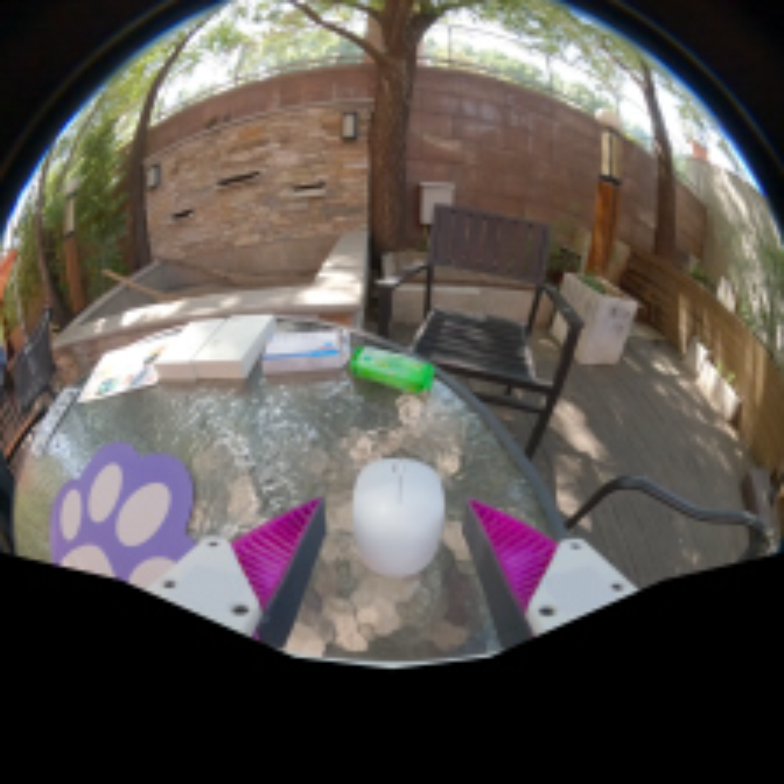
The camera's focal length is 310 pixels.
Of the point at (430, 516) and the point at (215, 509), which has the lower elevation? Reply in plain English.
Of the point at (430, 516) and the point at (215, 509), the point at (215, 509) is lower.
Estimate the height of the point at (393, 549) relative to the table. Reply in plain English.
Measured up from the table, the point at (393, 549) is at 0.026 meters.
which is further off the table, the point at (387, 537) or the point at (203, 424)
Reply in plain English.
The one that's higher is the point at (387, 537).
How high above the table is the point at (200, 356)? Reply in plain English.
Relative to the table, the height of the point at (200, 356) is 0.027 meters.
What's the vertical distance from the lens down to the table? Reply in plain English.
The camera is 0.210 meters above the table.
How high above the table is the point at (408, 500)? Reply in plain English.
Measured up from the table, the point at (408, 500) is at 0.034 meters.
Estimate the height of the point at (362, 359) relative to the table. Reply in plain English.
The point at (362, 359) is 0.018 meters above the table.
